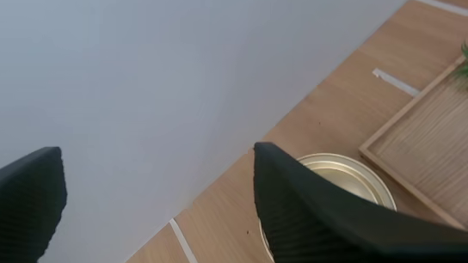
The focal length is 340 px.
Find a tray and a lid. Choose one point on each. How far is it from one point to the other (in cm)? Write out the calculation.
Tray: pixel (424, 145), depth ≈ 46.2 cm
Lid: pixel (343, 171), depth ≈ 44.1 cm
Gap across the image ≈ 12.6 cm
Depth gap = 46.2 − 44.1 = 2.1 cm
Total distance = √(gap across the image² + depth gap²) = √(12.6² + 2.1²) = 12.8 cm
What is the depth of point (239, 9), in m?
0.449
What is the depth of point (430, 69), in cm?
52.2
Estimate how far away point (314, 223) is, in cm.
7.0
